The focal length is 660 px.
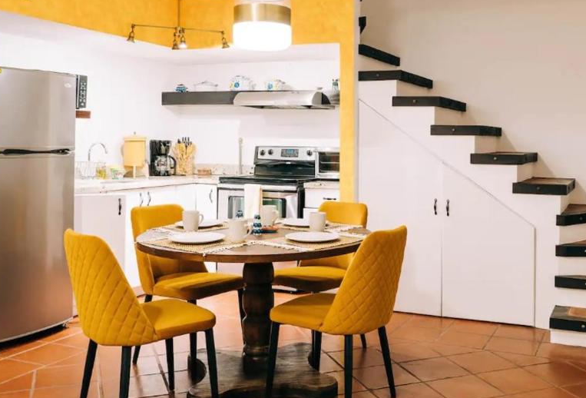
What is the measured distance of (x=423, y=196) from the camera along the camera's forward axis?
16.6 feet

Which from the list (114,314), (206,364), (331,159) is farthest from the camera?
(331,159)

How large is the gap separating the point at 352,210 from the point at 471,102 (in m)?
2.12

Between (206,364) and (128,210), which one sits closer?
(206,364)

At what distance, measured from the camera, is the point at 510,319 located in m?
4.78

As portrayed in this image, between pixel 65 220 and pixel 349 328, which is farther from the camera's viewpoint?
pixel 65 220

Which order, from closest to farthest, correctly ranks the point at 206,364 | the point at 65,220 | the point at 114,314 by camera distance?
the point at 114,314
the point at 206,364
the point at 65,220

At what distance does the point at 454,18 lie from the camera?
5749 millimetres

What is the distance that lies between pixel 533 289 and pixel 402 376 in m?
1.53

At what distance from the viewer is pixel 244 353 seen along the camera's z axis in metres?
3.67

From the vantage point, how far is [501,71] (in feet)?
18.4

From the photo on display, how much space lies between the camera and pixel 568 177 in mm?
5421

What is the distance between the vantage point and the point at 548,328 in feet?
15.2

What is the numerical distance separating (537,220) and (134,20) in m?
3.52

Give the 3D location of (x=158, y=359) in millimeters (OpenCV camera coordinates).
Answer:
(-798, 957, 4006)

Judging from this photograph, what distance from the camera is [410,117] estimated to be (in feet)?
16.7

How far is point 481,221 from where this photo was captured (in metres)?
4.85

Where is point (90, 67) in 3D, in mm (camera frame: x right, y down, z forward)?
(-1798, -1171, 5962)

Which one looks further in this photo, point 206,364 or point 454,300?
point 454,300

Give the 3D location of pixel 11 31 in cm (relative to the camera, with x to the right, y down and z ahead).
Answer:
(-209, -125, 502)

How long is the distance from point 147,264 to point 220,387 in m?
0.90

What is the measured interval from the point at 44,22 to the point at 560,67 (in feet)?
13.1

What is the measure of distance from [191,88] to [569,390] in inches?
182
